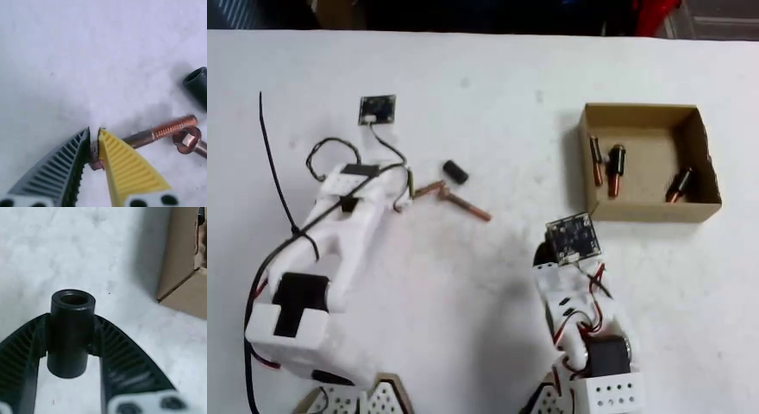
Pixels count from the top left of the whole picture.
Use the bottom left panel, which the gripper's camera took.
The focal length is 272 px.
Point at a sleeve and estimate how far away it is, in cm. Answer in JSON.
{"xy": [72, 346], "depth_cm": 12.2}
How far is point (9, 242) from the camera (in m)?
0.203
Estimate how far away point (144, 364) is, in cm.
9.6
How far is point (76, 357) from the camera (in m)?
0.125
